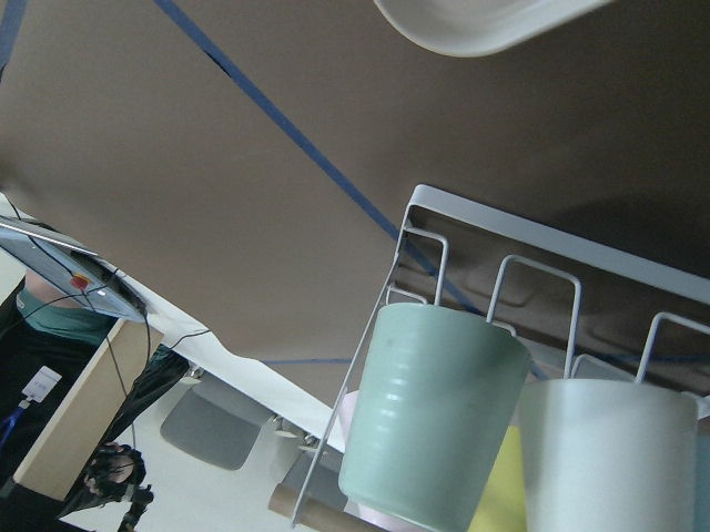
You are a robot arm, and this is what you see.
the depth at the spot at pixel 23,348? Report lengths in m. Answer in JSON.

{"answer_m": 1.362}

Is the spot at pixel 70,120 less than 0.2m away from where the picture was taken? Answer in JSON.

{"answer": false}

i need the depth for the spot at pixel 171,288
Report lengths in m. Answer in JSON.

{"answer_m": 0.588}

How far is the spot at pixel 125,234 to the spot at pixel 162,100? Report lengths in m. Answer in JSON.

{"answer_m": 0.235}

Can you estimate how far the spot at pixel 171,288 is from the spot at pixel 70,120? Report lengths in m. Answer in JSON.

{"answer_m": 0.254}

